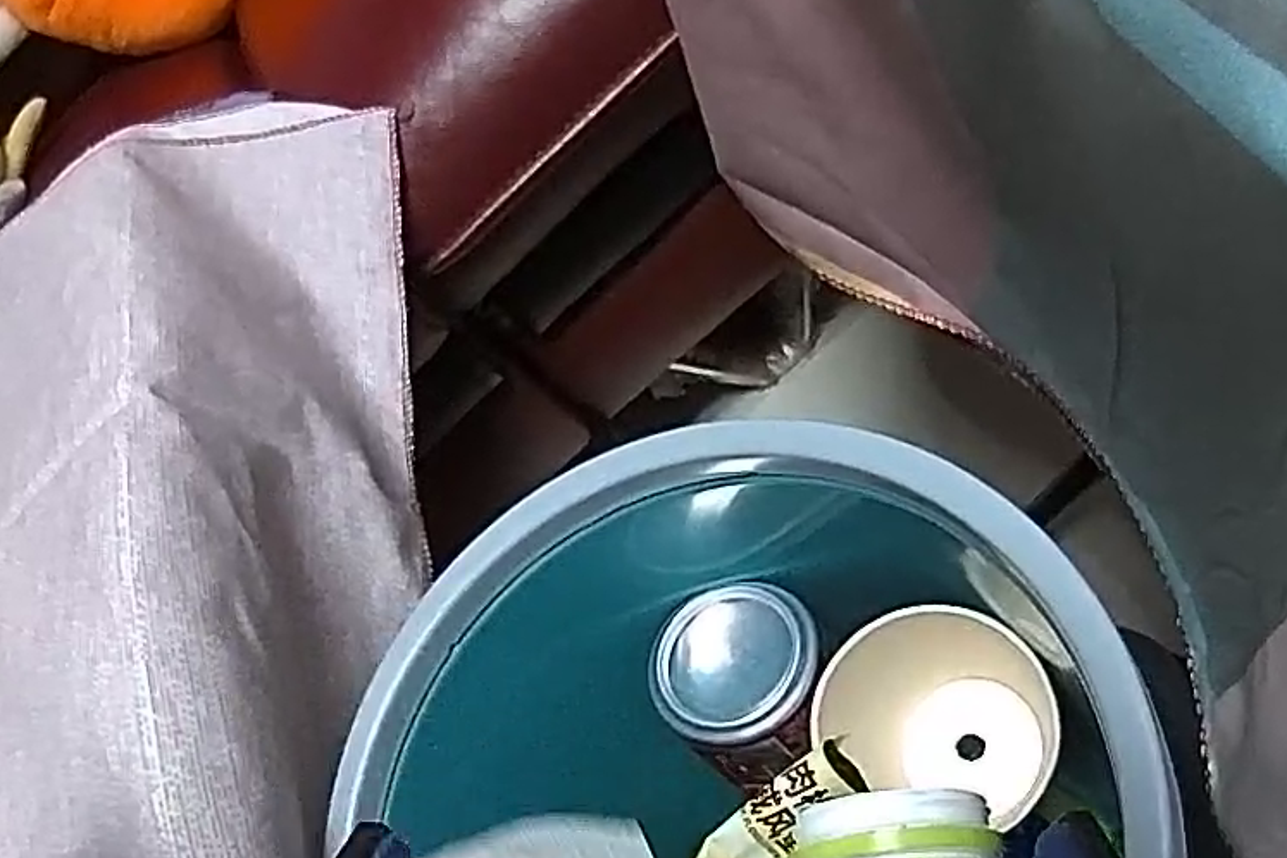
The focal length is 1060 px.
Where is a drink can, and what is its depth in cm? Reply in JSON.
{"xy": [741, 672], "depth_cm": 31.4}
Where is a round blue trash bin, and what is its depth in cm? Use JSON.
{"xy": [466, 646], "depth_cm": 31.0}
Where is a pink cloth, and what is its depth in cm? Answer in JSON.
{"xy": [118, 553], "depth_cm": 29.3}
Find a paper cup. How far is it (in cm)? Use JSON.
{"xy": [941, 710], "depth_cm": 29.8}
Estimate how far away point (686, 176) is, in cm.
59.5
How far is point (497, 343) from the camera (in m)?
0.62
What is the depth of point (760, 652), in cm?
31.6
